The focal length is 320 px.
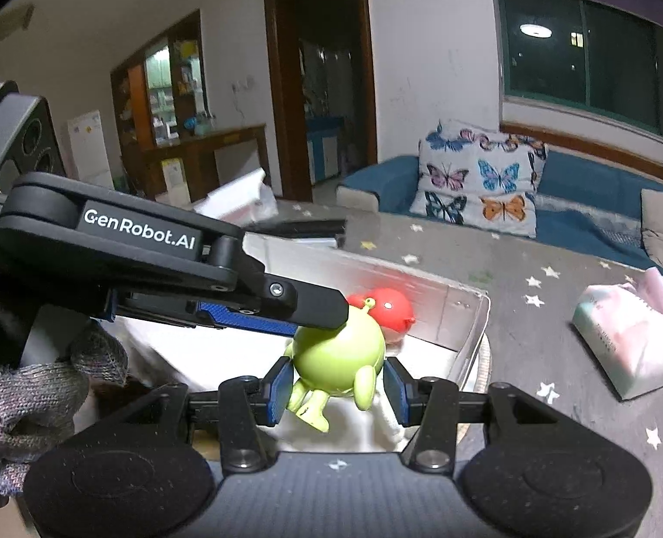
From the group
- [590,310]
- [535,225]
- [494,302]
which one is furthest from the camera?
[535,225]

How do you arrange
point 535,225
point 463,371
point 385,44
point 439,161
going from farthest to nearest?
1. point 385,44
2. point 439,161
3. point 535,225
4. point 463,371

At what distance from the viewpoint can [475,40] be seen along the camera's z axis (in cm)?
139.6

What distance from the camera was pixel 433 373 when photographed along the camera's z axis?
25.6 centimetres

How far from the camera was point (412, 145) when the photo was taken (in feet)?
6.35

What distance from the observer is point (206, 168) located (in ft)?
8.70

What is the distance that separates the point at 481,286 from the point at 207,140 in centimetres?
227.5

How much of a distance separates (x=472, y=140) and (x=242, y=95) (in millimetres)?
1937

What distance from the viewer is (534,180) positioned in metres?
1.36

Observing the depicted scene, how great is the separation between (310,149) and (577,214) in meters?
2.51

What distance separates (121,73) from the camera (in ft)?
10.31

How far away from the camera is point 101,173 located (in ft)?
10.79

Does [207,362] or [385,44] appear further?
[385,44]

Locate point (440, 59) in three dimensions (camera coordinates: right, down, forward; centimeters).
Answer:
(64.8, -127.9, 156.5)

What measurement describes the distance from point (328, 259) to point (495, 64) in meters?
1.88

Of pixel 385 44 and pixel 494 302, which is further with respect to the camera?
pixel 385 44

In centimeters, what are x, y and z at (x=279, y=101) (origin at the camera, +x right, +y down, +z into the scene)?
(-41.2, -132.9, 229.0)

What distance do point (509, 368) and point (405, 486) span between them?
0.26 metres

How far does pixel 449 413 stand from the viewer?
0.07m

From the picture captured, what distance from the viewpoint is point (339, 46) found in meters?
3.31

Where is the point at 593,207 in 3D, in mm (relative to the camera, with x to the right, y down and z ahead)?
(1404, -355, 1291)

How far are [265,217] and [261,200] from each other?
30mm

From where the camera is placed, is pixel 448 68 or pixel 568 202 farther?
pixel 448 68
